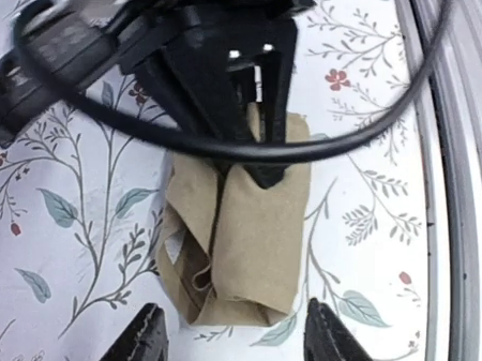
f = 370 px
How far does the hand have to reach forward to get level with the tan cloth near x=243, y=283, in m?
0.038 metres
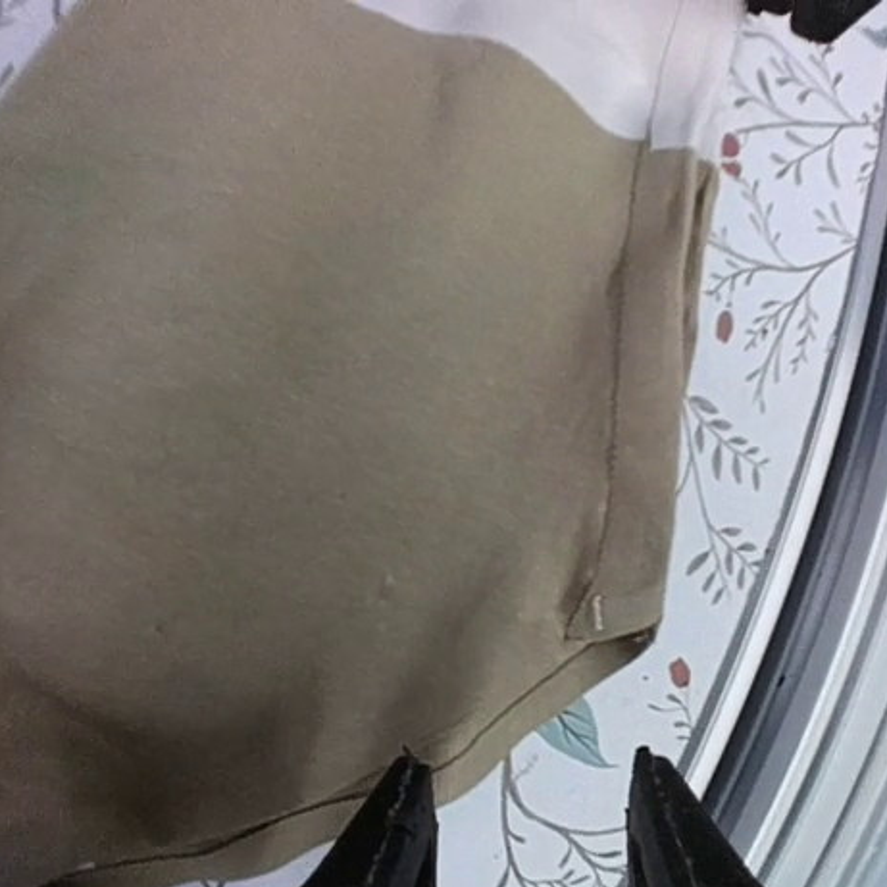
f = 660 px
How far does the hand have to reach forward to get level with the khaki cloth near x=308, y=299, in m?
0.054 metres
